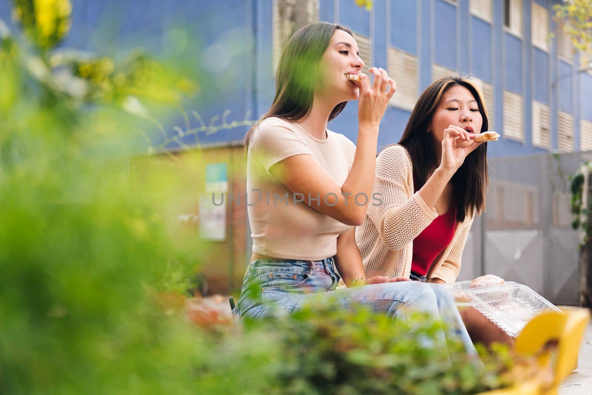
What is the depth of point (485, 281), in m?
2.318
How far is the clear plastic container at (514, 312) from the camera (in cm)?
202.9
